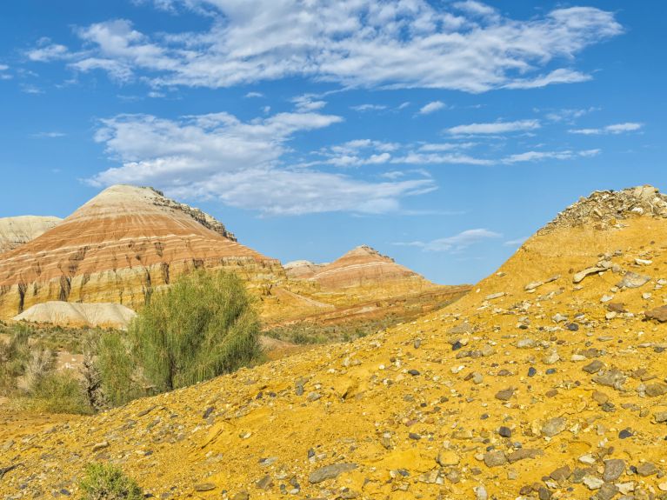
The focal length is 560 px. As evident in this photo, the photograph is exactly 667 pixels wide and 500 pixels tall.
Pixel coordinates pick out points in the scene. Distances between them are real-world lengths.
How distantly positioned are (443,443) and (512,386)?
1.40 m

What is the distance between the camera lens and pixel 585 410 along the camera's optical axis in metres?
7.06

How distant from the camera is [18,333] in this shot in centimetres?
3619

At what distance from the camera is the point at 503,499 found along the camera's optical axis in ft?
20.2

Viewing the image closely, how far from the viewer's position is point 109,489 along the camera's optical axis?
25.6 ft

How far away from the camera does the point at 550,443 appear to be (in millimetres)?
6734

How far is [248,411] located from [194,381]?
23.5ft

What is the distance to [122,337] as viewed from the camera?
65.2ft

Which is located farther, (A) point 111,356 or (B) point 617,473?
(A) point 111,356

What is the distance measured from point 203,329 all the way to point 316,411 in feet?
30.6

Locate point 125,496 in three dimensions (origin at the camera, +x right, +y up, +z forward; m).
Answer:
(-2.90, -3.44, 7.84)

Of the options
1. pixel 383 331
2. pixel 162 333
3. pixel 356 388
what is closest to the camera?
pixel 356 388

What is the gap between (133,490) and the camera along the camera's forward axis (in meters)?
7.91

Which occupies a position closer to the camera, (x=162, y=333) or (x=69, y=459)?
(x=69, y=459)

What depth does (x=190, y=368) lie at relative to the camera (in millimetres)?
16562

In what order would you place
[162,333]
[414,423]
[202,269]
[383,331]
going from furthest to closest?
[202,269] → [162,333] → [383,331] → [414,423]

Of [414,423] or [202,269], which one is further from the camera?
[202,269]

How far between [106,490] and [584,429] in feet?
20.9

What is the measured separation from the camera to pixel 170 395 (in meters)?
12.5

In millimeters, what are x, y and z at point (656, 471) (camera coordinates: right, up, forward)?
(3370, -2316, 5859)

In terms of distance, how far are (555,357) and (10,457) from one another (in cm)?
1108

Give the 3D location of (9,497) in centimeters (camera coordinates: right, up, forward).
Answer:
(-566, -433, 980)

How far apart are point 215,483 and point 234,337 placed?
9617 mm
